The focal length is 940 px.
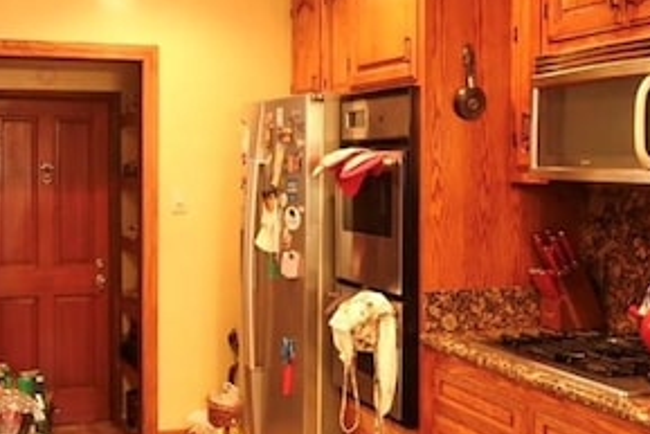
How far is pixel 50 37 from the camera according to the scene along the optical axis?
4396 millimetres

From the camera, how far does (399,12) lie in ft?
10.6

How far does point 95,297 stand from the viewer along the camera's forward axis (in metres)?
5.26

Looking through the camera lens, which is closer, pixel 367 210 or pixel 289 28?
pixel 367 210

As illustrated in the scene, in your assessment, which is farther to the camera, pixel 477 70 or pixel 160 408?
pixel 160 408

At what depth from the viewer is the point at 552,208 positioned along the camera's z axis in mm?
3277

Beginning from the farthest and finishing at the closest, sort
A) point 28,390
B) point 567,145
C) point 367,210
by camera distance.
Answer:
1. point 28,390
2. point 367,210
3. point 567,145

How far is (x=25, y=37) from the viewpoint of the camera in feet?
14.3

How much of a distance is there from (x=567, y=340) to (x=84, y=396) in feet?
10.3

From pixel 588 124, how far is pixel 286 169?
1.34 metres

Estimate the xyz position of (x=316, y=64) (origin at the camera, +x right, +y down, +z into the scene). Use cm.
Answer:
(-5, -73, 450)

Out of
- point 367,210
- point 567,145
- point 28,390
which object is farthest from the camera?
point 28,390

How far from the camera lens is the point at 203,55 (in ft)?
15.3

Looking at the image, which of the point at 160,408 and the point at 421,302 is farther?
the point at 160,408

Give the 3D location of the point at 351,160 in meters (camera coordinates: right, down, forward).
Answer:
(0.09, -0.20, 3.31)

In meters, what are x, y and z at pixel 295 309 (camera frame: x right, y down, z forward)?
(-0.12, 0.36, 3.73)

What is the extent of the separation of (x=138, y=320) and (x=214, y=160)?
0.92 meters

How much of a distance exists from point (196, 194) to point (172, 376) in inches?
36.5

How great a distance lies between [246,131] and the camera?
4.13m

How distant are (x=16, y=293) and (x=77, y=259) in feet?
1.24

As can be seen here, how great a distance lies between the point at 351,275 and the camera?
349 centimetres

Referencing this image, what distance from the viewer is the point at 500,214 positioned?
320 centimetres

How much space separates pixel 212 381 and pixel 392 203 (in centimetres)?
201
